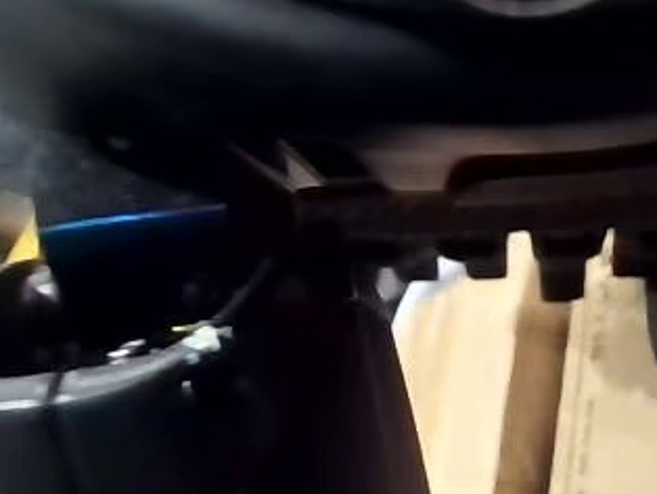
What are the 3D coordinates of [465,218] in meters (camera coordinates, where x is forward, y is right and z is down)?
(0.070, 0.015, -0.003)

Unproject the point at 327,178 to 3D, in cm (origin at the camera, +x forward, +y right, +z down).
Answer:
(6.8, 0.0, -0.7)

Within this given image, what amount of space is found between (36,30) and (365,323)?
1.47 inches

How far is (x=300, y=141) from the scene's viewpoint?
0.064m

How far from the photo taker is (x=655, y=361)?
134mm

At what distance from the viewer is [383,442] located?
67mm

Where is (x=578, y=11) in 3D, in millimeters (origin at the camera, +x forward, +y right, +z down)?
(51, 20, -19)

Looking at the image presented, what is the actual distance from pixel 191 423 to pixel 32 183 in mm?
28

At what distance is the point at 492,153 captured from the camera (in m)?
0.064

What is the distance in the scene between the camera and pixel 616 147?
6.1cm

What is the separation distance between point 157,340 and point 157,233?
0.034 feet

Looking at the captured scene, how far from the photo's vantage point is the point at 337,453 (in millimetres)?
61

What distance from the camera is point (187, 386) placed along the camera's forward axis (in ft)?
0.179

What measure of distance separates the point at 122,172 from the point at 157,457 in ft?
0.089

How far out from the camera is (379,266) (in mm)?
77

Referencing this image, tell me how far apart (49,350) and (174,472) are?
0.067ft

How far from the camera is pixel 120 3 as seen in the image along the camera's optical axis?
57mm
